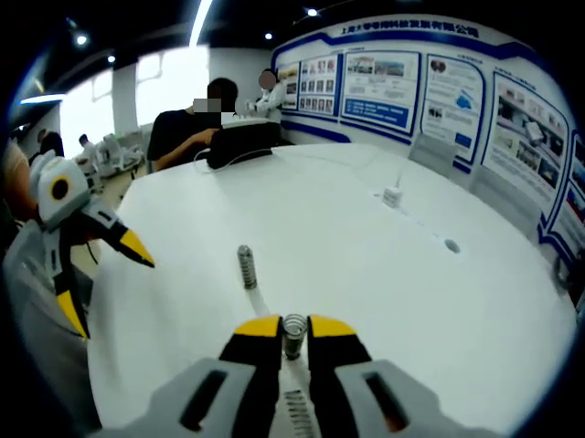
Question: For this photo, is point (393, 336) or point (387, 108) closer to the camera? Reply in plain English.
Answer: Point (393, 336) is the nearer one.

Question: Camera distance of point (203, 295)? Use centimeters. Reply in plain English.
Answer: Maybe 19.1 cm.

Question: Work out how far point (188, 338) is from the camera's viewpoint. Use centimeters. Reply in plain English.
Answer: Roughly 14.6 cm from the viewpoint.

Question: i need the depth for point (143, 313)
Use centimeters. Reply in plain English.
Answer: 15.4 cm from the camera.

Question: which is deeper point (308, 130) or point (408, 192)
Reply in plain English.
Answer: Point (308, 130) is deeper.

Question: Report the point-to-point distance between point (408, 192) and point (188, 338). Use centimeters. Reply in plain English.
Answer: Estimated: 56.0 cm.

